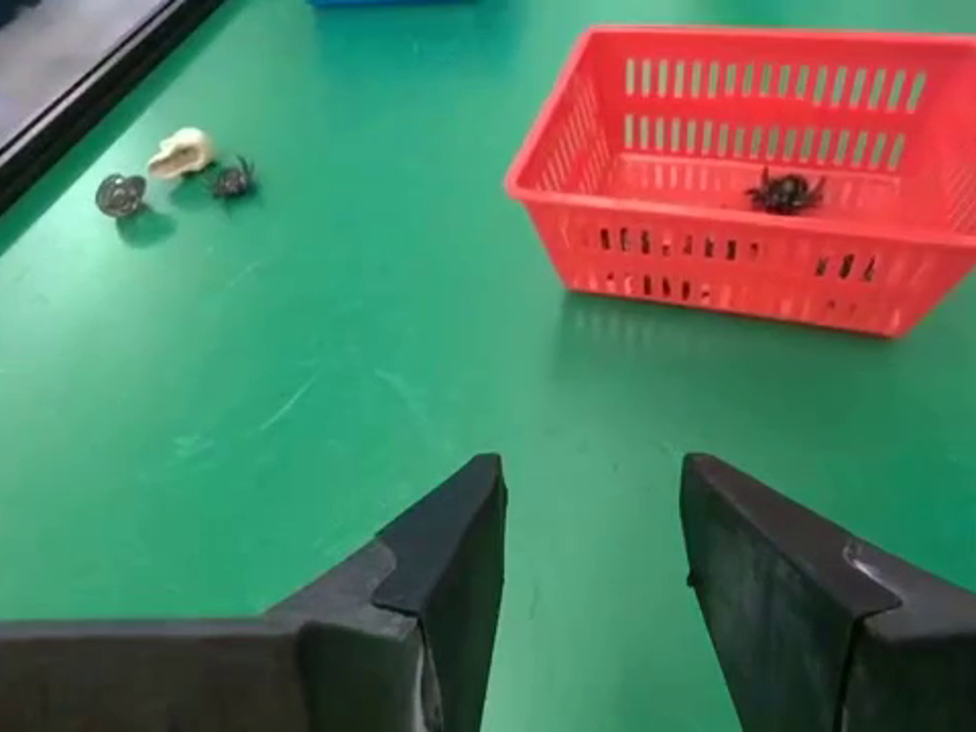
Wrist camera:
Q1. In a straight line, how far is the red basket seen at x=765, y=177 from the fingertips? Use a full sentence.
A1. The gap from the gripper tips to the red basket is around 8.6 in.

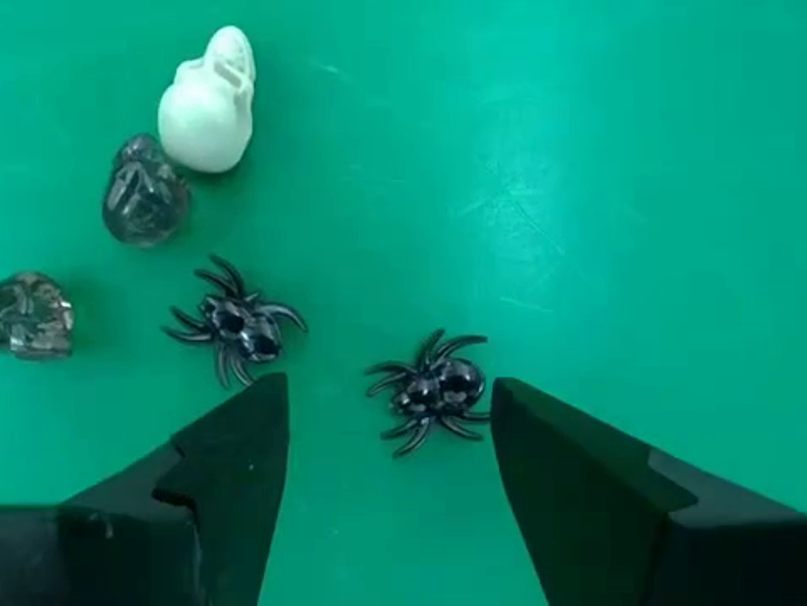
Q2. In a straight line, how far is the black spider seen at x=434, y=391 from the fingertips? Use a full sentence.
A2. The gap from the gripper tips to the black spider seen at x=434, y=391 is around 0.6 in.

